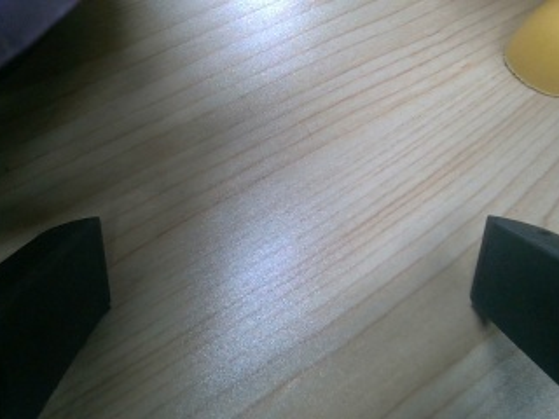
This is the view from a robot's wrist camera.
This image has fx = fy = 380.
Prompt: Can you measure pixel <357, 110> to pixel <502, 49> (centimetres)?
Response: 6 centimeters

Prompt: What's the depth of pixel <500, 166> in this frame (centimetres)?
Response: Around 12 centimeters.

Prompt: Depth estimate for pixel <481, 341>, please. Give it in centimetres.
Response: I'd estimate 10 centimeters.

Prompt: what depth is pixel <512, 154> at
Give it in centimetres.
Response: The camera is 12 centimeters from pixel <512, 154>.

